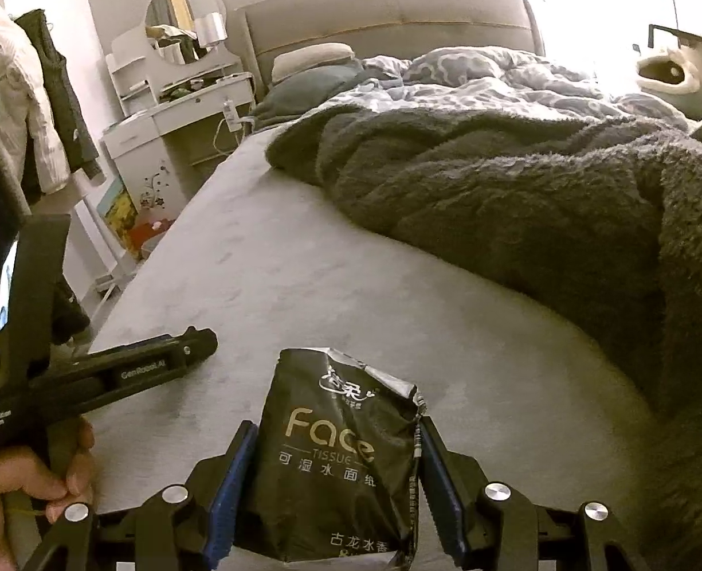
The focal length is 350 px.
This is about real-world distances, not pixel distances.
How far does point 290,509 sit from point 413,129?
13.03 inches

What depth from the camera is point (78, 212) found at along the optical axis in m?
1.103

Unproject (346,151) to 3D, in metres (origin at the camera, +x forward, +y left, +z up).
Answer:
(0.345, 0.004, 0.138)

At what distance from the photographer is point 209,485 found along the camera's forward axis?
0.072 m

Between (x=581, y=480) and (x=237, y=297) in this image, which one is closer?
(x=581, y=480)

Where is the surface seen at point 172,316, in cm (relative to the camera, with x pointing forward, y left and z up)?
(27.8, 15.5, -2.3)

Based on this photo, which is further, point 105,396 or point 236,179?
point 236,179

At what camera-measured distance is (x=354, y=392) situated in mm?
109

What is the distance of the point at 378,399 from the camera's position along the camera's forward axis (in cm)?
10.9

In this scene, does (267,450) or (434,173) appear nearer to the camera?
(267,450)

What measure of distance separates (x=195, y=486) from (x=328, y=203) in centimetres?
35.5

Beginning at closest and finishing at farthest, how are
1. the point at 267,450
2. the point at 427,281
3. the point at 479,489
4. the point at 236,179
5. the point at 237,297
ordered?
the point at 479,489, the point at 267,450, the point at 427,281, the point at 237,297, the point at 236,179

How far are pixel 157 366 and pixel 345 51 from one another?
1.408 meters

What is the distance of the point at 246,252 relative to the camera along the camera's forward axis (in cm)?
34.2

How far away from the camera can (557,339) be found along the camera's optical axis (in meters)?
0.174

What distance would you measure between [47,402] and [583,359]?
263mm

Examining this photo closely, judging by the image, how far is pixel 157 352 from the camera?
15.3cm

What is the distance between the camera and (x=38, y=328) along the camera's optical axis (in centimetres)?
11.1

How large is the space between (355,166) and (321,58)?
1.156m

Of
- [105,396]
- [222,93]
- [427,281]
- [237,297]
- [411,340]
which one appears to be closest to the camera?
[105,396]

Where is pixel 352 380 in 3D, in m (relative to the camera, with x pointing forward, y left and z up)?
(0.113, 0.000, -0.031)

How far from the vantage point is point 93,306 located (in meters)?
1.202

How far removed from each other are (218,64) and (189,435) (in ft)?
6.178
